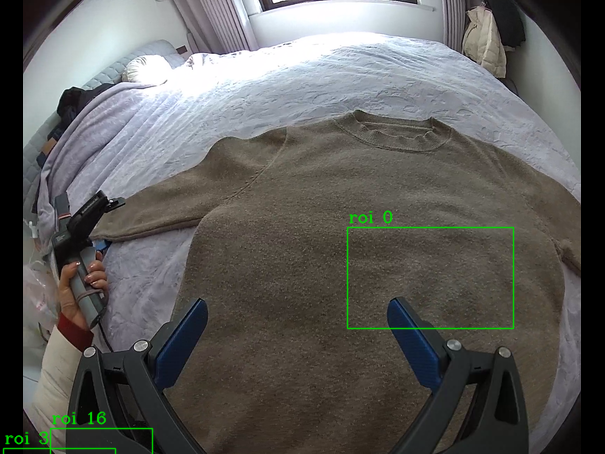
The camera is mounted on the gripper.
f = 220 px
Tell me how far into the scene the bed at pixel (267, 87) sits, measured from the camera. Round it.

45cm

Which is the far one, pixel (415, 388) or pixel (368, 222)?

pixel (368, 222)

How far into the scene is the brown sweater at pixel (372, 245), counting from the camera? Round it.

16cm

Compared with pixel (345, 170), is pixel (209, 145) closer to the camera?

no

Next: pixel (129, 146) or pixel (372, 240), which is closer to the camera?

pixel (372, 240)

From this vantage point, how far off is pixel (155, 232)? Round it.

26cm

